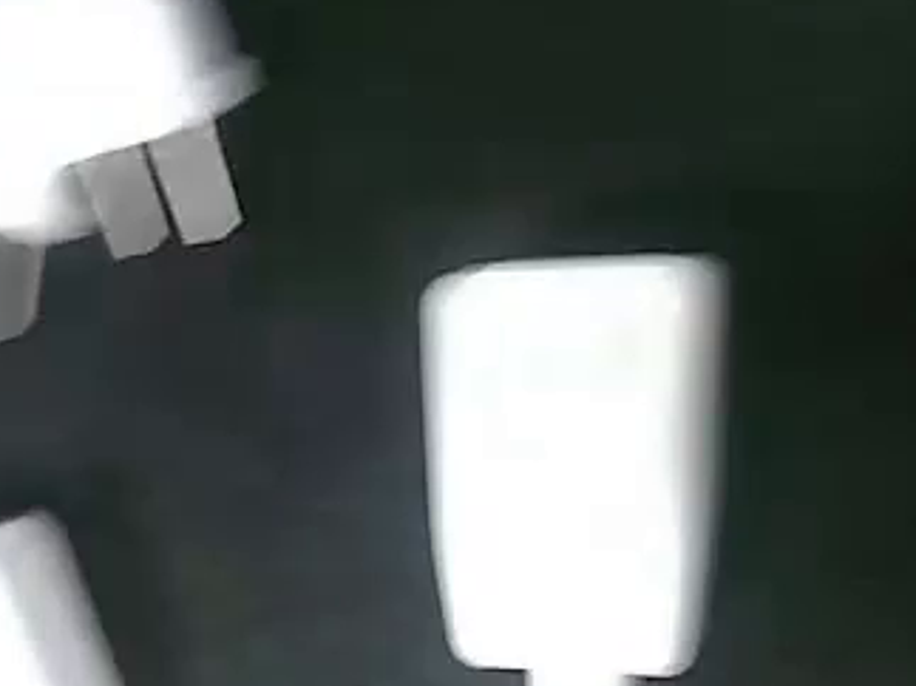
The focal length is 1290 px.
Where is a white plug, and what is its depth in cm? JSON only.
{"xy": [571, 372], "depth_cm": 15.2}
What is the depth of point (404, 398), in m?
0.173
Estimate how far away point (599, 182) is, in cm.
15.9
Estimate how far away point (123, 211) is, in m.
0.176
